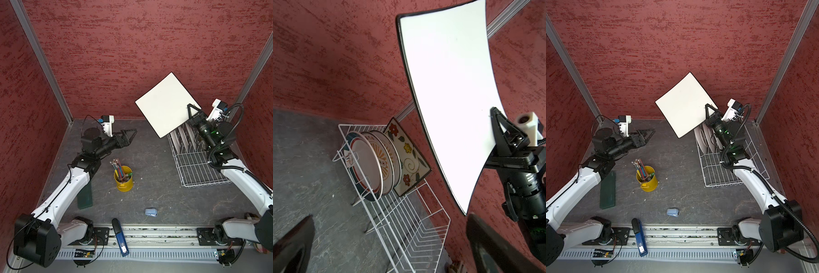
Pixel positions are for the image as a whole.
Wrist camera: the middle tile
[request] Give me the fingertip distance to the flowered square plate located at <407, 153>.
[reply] about 42.7 centimetres
